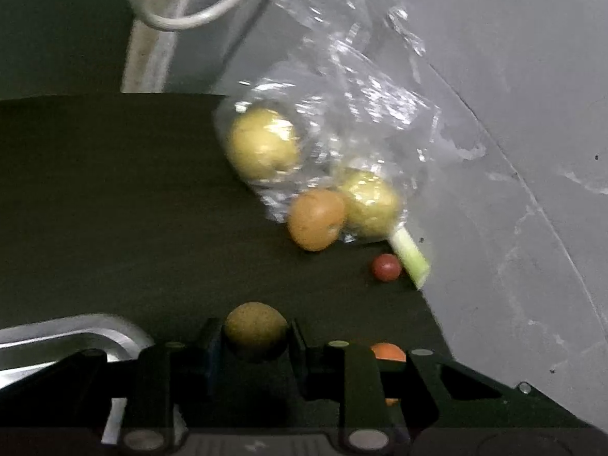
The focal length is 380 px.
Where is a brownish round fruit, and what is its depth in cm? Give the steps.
Location: (317, 212)
Opposite edges: (310, 250), (322, 189)
Apparent span = √((322 - 310)² + (250 - 189)²) = 62 px
True span ≈ 4.8 cm
Distance from the camera = focal length × true span / apparent span = 380 × 4.8 / 62 = 29.4 cm
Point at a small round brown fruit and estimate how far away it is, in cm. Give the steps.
Location: (254, 326)
Opposite edges: (248, 359), (260, 303)
Apparent span = √((260 - 248)² + (359 - 303)²) = 57 px
True span ≈ 2.4 cm
Distance from the camera = focal length × true span / apparent span = 380 × 2.4 / 57 = 16.0 cm
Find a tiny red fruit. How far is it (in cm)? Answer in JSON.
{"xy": [386, 268], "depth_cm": 31.2}
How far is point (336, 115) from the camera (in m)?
0.268
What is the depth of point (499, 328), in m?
0.269
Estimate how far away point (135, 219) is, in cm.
26.6
